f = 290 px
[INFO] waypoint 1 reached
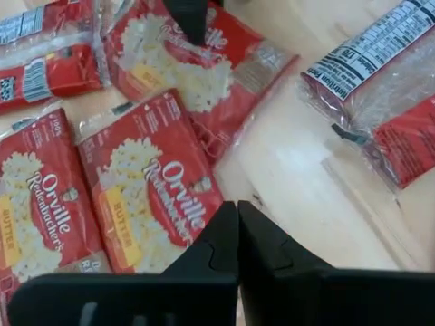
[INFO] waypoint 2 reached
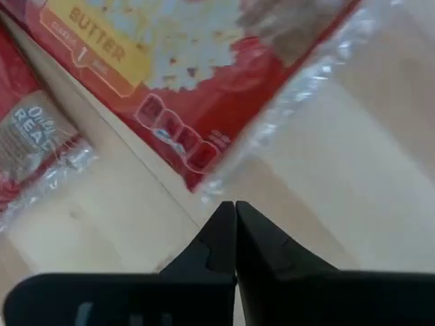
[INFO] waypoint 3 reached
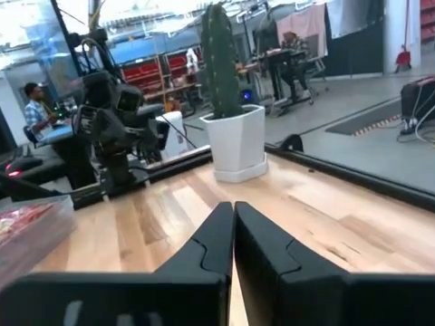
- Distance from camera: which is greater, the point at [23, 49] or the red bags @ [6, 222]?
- The point at [23, 49].
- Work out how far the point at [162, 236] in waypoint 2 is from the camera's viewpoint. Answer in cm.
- 13.7 centimetres.
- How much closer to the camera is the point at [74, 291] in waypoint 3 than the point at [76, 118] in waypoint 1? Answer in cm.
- 23.2 centimetres.
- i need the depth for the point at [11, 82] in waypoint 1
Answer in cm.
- 26.9 centimetres.
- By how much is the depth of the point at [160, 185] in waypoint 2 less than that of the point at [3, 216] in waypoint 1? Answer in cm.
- 9.9 centimetres.
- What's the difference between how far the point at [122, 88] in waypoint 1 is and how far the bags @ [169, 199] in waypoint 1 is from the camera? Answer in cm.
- 4.1 centimetres.
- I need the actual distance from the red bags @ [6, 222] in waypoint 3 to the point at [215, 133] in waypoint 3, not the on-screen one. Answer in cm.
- 43.4 centimetres.
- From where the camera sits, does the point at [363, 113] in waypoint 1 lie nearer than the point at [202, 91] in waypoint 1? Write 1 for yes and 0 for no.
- 1
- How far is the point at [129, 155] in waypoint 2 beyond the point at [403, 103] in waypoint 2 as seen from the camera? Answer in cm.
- 2.7 centimetres.
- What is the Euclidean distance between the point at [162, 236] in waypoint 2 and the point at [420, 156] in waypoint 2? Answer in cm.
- 11.1 centimetres.
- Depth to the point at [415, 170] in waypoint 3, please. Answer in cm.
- 222.2 centimetres.
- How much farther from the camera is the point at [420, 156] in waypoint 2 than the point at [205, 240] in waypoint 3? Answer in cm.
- 3.8 centimetres.
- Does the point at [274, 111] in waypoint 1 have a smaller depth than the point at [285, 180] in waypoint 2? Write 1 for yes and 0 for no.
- 0
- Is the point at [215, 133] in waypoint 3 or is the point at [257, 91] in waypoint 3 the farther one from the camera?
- The point at [257, 91] in waypoint 3.
